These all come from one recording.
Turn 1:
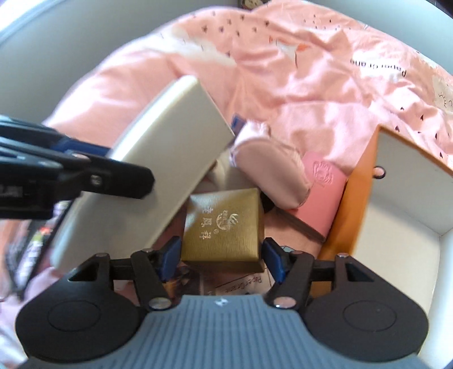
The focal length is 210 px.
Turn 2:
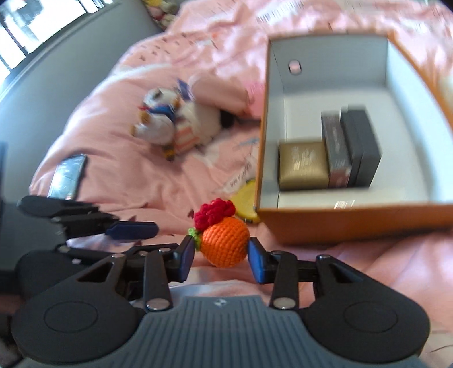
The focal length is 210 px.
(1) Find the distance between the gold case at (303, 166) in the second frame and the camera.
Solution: 9.4in
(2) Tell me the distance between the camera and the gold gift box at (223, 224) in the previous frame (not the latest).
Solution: 5.4in
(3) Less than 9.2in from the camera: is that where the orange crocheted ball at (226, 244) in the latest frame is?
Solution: Yes
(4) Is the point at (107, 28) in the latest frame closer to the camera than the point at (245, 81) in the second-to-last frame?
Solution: No
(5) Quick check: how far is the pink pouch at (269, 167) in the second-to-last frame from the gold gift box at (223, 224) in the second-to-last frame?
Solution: 2.8in
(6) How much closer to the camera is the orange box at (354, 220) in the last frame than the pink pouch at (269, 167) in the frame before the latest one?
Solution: 1.2in
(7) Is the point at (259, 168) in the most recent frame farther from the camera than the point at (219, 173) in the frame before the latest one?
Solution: No
